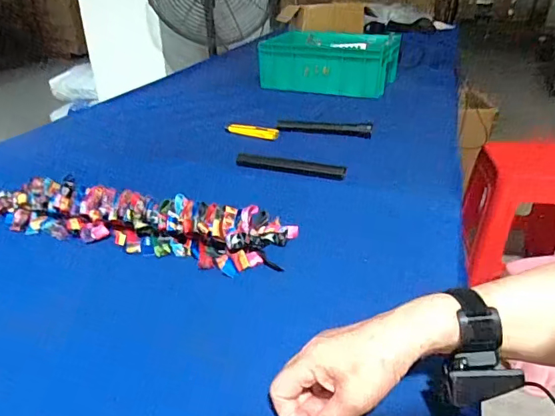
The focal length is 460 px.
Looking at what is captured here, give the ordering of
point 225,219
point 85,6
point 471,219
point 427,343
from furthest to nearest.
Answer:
point 85,6
point 471,219
point 225,219
point 427,343

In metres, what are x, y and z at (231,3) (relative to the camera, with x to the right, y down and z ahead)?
(-0.191, -0.854, 1.909)

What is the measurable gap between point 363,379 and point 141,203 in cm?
48.4

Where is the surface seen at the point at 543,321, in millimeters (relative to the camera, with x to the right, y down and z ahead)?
(218, 93, 375)

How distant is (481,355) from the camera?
0.388m

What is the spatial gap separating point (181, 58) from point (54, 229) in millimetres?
1592

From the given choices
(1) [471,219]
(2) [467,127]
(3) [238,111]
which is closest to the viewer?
(3) [238,111]

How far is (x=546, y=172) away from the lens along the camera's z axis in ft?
4.907

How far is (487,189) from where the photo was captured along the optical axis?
1.518m

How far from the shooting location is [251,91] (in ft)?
4.867

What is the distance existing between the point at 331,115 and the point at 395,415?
1.177 m

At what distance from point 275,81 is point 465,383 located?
4.005ft

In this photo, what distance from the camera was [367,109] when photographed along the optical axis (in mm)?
1490

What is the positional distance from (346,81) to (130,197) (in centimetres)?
87.5

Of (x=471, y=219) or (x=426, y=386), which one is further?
(x=471, y=219)

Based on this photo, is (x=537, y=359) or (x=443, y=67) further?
(x=443, y=67)

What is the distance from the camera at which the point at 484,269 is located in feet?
5.227

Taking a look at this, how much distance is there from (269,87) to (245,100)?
0.088m

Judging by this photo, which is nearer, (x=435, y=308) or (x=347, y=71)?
(x=435, y=308)

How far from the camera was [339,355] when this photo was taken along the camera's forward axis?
0.384 meters

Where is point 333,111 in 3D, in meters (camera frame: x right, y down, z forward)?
(0.184, -0.315, 1.490)

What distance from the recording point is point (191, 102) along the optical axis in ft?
4.461

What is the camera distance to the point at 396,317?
393 mm
